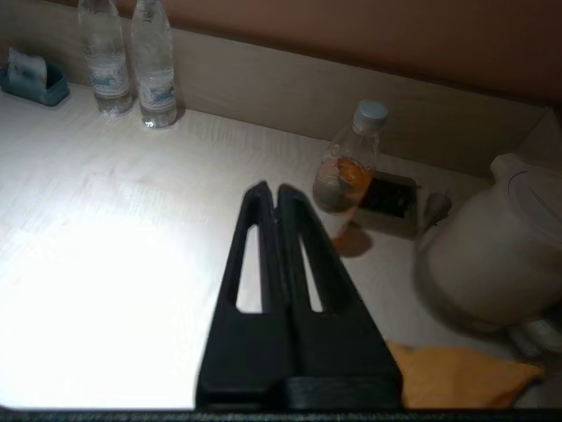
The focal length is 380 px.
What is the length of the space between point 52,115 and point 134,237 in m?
0.31

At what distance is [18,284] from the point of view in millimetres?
441

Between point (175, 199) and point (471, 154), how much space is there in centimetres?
49.6

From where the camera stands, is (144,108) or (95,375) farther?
(144,108)

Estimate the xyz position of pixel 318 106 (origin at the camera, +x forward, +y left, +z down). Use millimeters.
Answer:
(641, -61, -174)

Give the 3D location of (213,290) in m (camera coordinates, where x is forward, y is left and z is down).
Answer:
(0.484, 0.089, 0.103)

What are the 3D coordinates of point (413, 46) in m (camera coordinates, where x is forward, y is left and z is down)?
(0.565, -0.191, -0.239)

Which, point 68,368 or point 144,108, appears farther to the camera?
point 144,108

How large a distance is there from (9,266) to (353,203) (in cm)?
44.5

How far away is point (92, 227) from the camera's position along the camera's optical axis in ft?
1.67

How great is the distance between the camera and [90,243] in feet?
1.62

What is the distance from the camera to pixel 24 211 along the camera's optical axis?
506mm

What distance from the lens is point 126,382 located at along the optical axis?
1.307 ft

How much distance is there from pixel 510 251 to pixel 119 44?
0.60 meters

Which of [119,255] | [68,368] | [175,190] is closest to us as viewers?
[68,368]

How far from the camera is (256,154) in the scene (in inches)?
25.48

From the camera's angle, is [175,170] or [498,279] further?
[175,170]

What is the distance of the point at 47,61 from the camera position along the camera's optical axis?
66.1cm

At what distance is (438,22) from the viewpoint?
53.5cm

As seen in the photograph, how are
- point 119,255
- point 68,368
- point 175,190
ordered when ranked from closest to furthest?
point 68,368
point 119,255
point 175,190

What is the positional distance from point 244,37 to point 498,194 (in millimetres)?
422

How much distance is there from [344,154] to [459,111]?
29.1 centimetres

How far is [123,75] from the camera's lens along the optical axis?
613 mm
